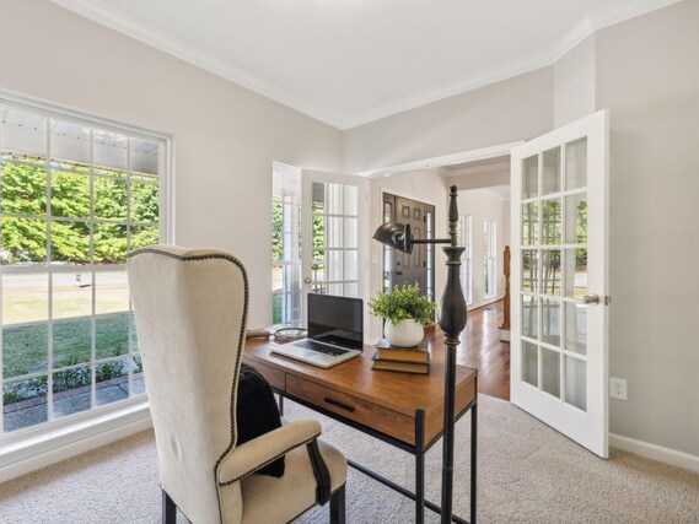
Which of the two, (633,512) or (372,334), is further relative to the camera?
(372,334)

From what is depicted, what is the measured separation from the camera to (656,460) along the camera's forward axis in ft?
7.15

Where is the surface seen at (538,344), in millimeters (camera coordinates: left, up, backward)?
(-1378, -603, -2625)

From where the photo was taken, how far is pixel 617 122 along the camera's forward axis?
7.50ft

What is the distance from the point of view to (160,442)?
1.15m

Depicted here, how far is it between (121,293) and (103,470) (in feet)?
3.60

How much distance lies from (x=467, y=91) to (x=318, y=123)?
59.6 inches

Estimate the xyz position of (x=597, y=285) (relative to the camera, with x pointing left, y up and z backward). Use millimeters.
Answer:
(-1486, -140, -2173)

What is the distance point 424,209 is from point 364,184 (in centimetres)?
247

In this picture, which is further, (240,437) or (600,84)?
(600,84)

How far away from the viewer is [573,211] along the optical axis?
2400 millimetres

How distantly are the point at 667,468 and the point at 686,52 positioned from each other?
7.87 ft

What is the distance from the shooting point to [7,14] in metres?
1.80

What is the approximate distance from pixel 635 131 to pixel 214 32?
9.27 feet

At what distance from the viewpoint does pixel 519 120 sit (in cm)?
287

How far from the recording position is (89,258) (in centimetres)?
222

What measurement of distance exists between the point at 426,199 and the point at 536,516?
5.05 m

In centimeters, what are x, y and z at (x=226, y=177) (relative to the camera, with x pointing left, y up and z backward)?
(103, 71, -286)

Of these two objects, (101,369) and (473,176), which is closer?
(101,369)

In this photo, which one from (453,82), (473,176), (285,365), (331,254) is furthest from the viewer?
(473,176)

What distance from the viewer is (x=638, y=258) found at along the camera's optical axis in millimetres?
2228

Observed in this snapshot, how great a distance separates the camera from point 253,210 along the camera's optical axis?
307 centimetres

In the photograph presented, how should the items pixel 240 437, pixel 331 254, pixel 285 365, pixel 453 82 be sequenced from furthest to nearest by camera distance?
pixel 331 254 → pixel 453 82 → pixel 285 365 → pixel 240 437
